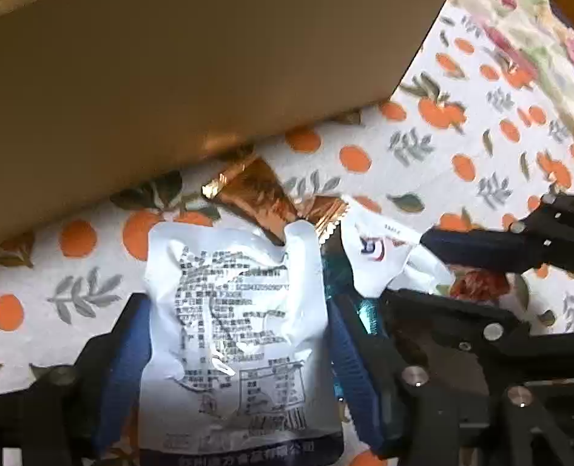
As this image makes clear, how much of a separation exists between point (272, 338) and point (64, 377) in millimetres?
62

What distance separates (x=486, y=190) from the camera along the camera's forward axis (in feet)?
0.748

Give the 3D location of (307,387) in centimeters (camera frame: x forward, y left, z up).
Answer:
(11.4, -0.8, -5.0)

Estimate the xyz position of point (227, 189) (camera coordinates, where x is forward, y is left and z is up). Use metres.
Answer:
(0.184, 0.030, 0.022)

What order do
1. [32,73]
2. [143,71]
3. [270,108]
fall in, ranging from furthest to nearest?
[270,108], [143,71], [32,73]

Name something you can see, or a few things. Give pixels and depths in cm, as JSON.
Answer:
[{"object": "silvery-white pouch", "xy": [241, 339], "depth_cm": 10.8}]

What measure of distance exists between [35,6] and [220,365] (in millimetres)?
112

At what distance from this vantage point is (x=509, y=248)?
0.475ft

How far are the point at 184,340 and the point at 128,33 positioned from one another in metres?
0.093

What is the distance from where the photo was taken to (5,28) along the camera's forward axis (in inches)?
2.47

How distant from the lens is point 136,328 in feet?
0.316

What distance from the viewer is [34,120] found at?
9.8 cm

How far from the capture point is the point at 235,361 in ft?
0.347

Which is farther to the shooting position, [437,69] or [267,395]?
[437,69]

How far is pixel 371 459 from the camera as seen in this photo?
0.153m

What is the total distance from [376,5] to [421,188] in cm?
11.4

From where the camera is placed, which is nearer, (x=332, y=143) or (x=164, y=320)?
(x=164, y=320)

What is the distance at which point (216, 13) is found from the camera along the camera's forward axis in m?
0.102
